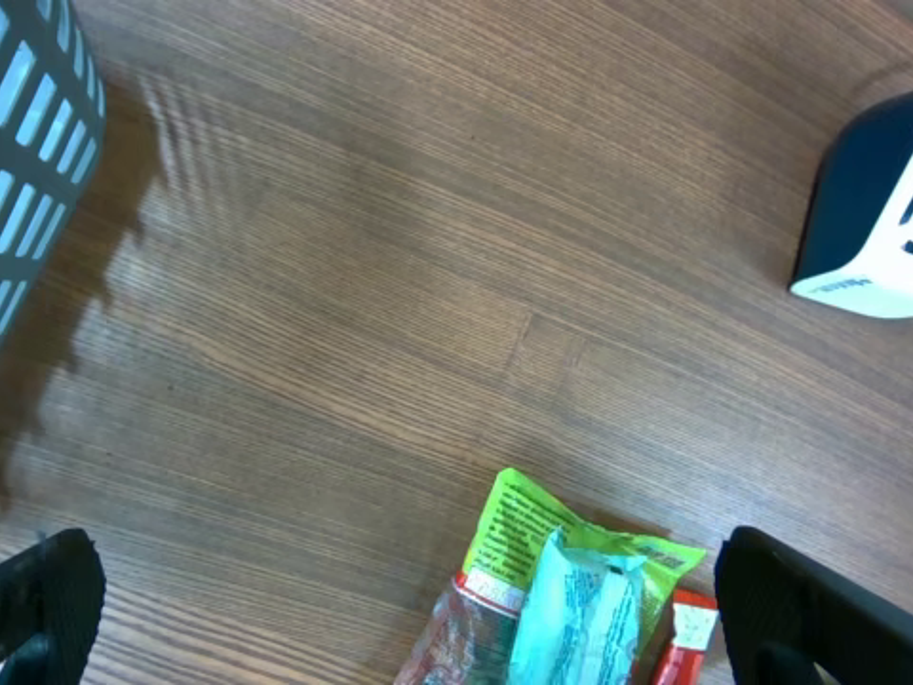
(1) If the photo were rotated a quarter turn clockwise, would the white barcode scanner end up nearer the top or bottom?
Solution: bottom
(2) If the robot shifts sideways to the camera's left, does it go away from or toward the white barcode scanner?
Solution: away from
